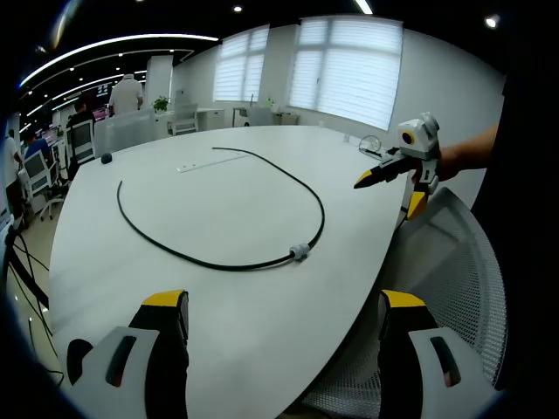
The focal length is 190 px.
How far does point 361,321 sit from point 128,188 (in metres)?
0.62

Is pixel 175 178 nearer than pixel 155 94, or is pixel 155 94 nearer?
pixel 175 178

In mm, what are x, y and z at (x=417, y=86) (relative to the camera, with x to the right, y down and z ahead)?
(1724, -1578, 1457)

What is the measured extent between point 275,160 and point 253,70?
359.4cm

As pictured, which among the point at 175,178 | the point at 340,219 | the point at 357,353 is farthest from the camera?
the point at 175,178

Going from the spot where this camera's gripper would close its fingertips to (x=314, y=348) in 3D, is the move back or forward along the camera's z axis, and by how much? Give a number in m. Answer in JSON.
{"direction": "forward", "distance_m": 0.055}

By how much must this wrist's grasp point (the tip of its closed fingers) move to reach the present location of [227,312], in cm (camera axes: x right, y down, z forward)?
(-7.1, 6.7, 8.3)

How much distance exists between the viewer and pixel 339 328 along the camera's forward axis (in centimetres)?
19.5

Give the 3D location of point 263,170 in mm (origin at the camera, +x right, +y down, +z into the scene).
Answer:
(-61, -131, 589)

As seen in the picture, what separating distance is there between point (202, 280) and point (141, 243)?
144 millimetres

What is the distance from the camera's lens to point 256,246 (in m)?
0.30

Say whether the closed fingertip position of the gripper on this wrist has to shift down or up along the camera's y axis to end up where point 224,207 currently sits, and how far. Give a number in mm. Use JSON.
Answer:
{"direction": "up", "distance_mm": 66}

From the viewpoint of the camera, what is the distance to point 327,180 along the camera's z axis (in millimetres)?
599

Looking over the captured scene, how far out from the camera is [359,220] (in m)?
0.42

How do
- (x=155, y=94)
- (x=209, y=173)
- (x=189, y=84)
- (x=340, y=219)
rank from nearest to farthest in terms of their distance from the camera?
1. (x=340, y=219)
2. (x=209, y=173)
3. (x=155, y=94)
4. (x=189, y=84)

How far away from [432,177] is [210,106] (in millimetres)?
5377

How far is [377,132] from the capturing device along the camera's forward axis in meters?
2.10

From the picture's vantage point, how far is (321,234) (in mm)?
355

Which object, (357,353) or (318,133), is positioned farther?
(318,133)

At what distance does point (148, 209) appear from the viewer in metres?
0.33

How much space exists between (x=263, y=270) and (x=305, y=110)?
3.01m

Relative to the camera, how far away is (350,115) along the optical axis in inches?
89.70

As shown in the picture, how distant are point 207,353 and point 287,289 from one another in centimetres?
14.0

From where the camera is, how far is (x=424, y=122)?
0.636 feet

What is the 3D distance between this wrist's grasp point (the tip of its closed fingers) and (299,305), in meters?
0.13

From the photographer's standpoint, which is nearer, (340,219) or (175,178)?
(340,219)

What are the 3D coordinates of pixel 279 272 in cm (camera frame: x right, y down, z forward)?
(-0.5, 9.2, 26.5)
